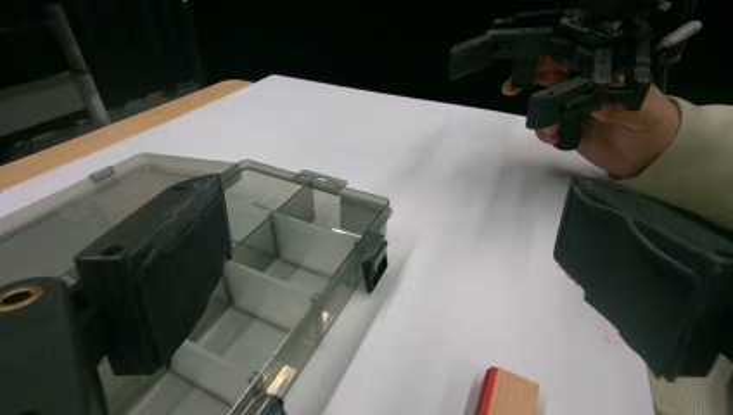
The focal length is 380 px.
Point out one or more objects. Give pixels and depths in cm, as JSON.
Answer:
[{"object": "block", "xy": [507, 393], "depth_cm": 17.8}, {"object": "box", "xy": [286, 251], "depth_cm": 26.2}]

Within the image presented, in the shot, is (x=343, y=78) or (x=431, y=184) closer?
(x=431, y=184)

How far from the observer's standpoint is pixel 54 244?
0.27 metres

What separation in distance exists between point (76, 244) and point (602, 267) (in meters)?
0.32

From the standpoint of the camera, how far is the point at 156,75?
7.539ft

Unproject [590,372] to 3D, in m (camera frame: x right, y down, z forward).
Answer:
(0.123, 0.091, 0.204)

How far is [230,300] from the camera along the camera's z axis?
22.9cm

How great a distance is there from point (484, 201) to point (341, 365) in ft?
0.66

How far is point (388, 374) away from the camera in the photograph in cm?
20.1

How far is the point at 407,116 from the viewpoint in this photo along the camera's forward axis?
0.50 meters

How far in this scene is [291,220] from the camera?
0.796 ft

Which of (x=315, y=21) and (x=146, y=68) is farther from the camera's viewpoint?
(x=146, y=68)

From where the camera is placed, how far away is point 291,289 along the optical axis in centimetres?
19.6

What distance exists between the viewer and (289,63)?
114.9 centimetres

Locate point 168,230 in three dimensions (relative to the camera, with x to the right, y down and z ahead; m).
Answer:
(-0.034, 0.004, 0.064)

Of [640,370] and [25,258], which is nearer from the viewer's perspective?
[640,370]

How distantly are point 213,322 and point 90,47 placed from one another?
7.719ft

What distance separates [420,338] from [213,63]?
1.49 m
